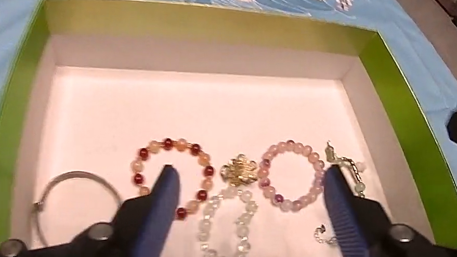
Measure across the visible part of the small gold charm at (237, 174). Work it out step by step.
Actual size ≈ 2.6 cm
Endpoints: (226, 182), (255, 162)
Apparent size = sqrt((255 - 226)^2 + (182 - 162)^2) = 35 px
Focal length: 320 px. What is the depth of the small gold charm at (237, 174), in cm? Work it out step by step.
Depth = focal length * actual size / apparent size = 320 * 2.6 / 35 = 23.8 cm
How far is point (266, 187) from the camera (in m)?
0.225
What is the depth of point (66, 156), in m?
0.192
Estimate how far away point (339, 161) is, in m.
0.257
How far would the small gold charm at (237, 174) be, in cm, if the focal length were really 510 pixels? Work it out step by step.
Depth = focal length * actual size / apparent size = 510 * 2.6 / 35 = 37.9 cm
